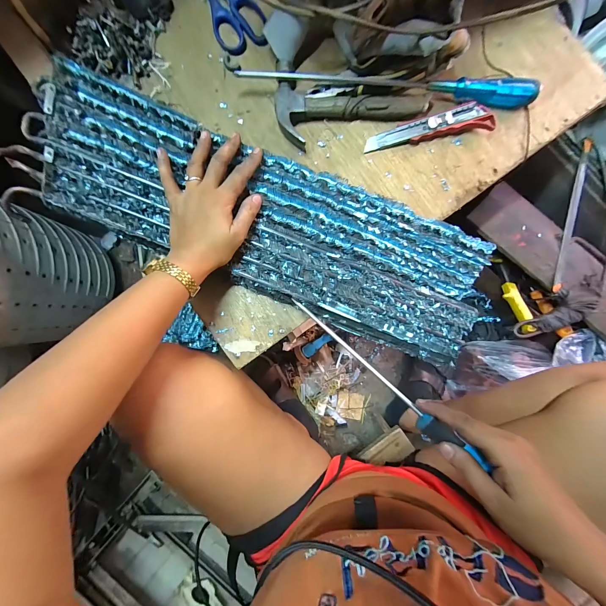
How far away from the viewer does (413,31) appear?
11.74 inches

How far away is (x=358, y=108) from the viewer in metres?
0.345

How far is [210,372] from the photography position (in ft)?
1.110

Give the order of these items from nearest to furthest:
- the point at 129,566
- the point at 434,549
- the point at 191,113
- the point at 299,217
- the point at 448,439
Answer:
the point at 434,549 < the point at 448,439 < the point at 299,217 < the point at 191,113 < the point at 129,566

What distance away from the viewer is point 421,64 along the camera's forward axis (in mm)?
334

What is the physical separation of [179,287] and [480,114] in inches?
17.11

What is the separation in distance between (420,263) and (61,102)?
17.72 inches

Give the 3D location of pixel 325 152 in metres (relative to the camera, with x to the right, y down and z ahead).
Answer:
(0.031, -0.207, 0.363)

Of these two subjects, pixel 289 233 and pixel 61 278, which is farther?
pixel 61 278

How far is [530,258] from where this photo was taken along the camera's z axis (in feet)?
1.623

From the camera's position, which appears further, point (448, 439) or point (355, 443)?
point (355, 443)

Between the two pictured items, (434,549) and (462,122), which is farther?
(462,122)

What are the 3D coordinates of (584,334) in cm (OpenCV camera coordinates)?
(55.1, 6.3, 51.4)

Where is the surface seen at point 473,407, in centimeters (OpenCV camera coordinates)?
(28.5, 17.4, 43.8)

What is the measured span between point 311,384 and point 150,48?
679 mm

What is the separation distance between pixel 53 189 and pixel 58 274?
26.3 centimetres

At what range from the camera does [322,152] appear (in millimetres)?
363

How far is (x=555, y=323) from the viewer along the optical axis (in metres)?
0.491

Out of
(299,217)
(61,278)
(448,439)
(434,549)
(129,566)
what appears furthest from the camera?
(129,566)

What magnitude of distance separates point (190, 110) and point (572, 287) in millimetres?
711

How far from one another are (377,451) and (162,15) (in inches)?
31.02

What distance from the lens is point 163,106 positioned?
301 mm

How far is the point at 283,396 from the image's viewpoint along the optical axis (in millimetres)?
629
